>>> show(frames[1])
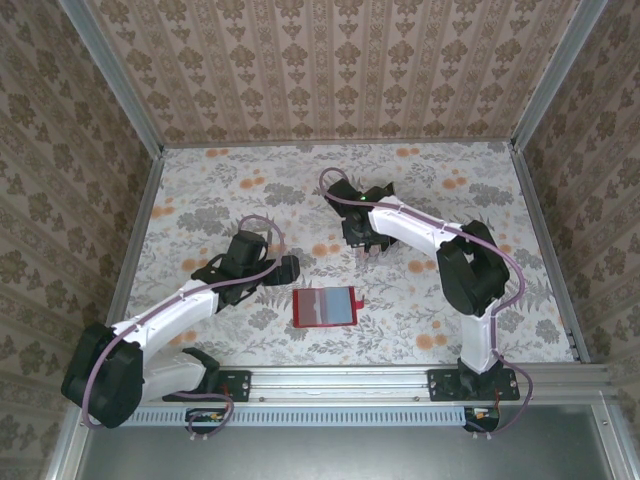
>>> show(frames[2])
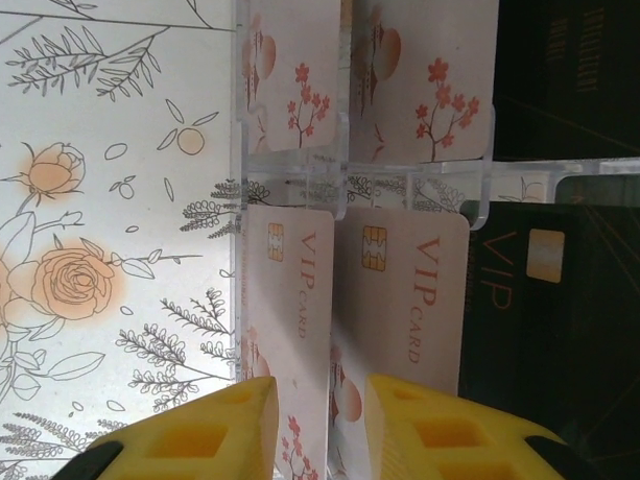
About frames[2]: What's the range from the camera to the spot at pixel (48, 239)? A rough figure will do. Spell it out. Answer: Fourteen centimetres.
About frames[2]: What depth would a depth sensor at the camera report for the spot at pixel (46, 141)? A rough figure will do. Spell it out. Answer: Fourteen centimetres.
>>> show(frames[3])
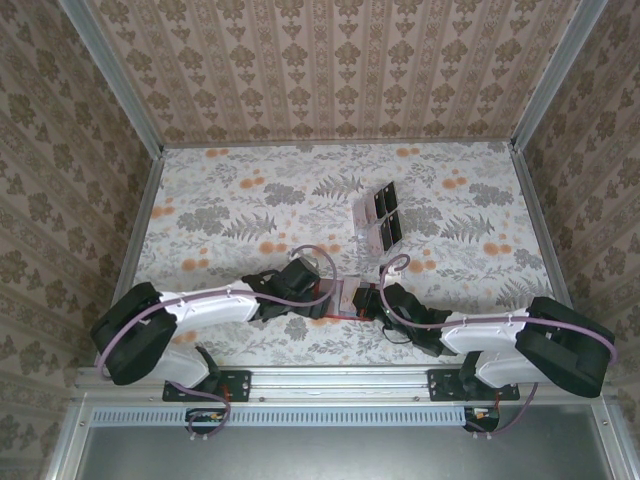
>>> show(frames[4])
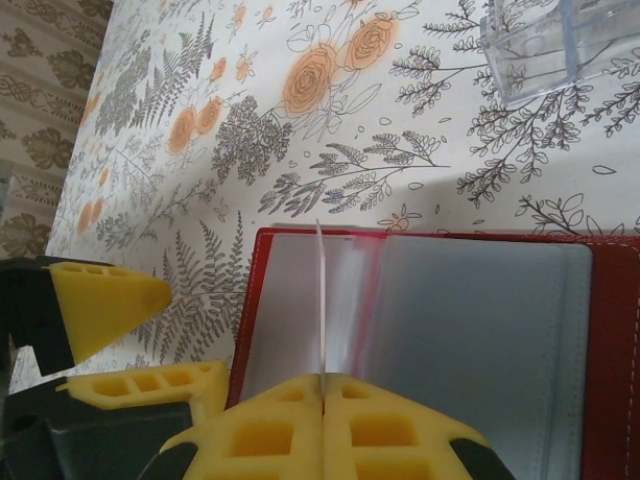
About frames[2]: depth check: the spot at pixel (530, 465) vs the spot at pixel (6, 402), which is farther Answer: The spot at pixel (6, 402).
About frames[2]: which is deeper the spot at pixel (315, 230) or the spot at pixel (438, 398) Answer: The spot at pixel (315, 230).
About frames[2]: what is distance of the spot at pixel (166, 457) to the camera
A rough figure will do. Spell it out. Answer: Six centimetres.
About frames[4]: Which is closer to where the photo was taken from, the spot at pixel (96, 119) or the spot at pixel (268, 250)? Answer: The spot at pixel (268, 250).
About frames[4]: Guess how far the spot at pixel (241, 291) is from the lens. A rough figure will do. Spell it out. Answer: Twenty-two centimetres.
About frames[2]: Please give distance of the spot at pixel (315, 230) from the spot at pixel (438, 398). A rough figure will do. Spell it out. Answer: Five centimetres.
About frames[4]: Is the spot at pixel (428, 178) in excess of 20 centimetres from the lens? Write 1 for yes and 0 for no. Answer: 0
